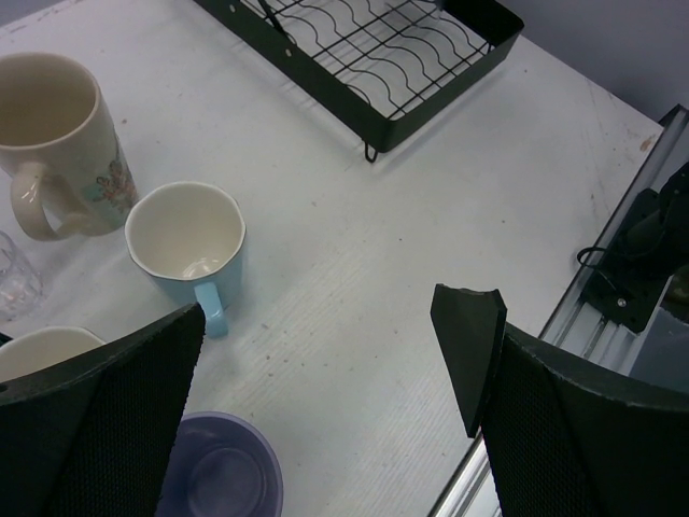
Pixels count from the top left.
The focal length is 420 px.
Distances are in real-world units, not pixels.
d(the spot at (588, 133), the spot at (317, 67)):
0.39 m
d(the spot at (572, 190), the spot at (671, 479)):
0.53 m
d(the spot at (619, 46), the spot at (429, 70)):
0.31 m
the spot at (619, 46) vs the spot at (572, 190) closest:
the spot at (572, 190)
depth offset the spot at (429, 70) relative to the spot at (558, 297):
0.11 m
more distant of the spot at (588, 133) / the spot at (671, 479):
the spot at (588, 133)
distance from camera to the spot at (317, 67):
0.45 m
